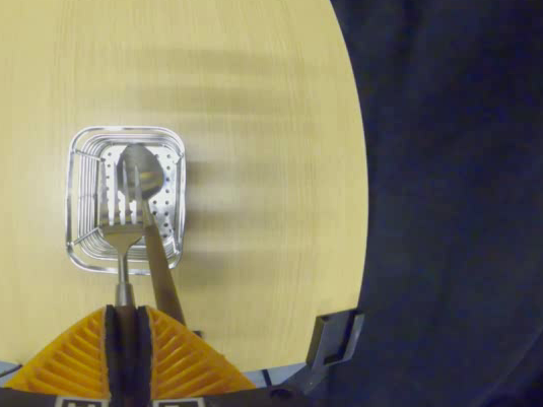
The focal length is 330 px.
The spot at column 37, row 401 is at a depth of 5.3 centimeters.
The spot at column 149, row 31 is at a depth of 27.5 centimeters.
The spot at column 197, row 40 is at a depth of 29.4 centimeters.
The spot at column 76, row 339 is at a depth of 9.7 centimeters.
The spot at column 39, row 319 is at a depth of 26.3 centimeters.
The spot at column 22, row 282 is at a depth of 25.4 centimeters.
